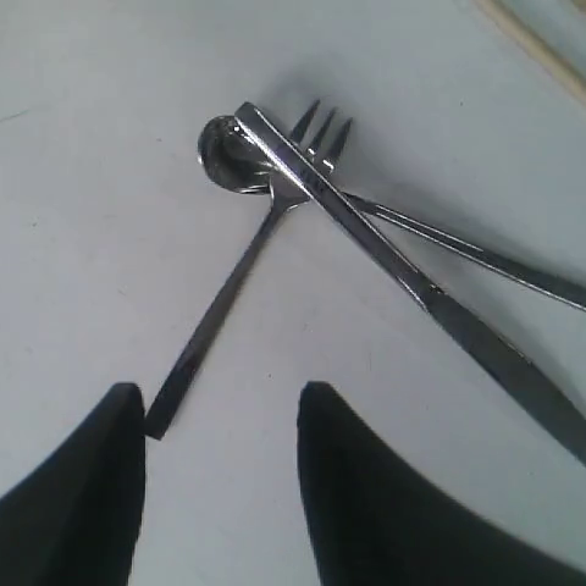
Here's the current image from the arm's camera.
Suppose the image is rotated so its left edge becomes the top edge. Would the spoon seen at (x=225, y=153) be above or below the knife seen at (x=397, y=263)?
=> above
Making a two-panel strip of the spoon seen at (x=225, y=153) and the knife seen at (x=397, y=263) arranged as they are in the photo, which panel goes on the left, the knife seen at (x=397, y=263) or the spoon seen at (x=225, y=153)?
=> the spoon
